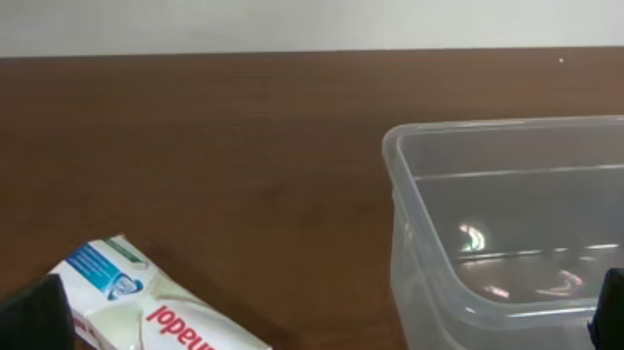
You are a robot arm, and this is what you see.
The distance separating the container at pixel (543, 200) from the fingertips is 264 millimeters.
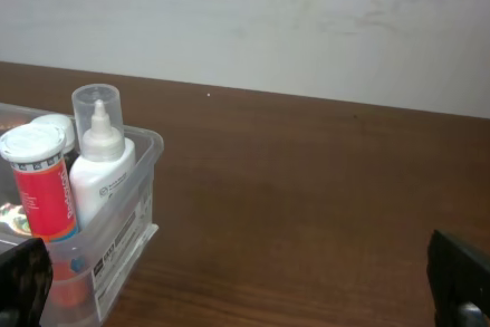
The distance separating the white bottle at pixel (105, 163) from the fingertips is 181 millimeters.
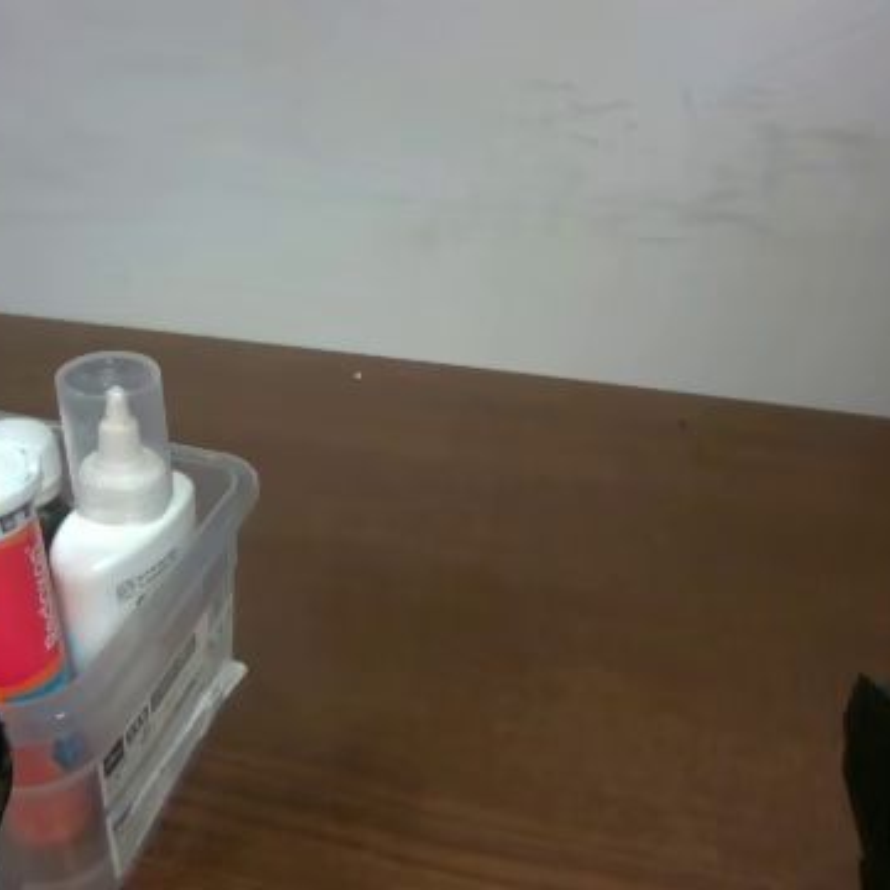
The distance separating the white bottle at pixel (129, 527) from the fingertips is 181 millimeters.
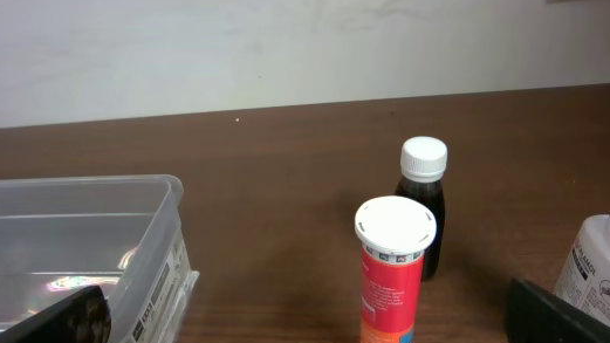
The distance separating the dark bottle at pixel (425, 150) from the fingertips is 192 millimeters.
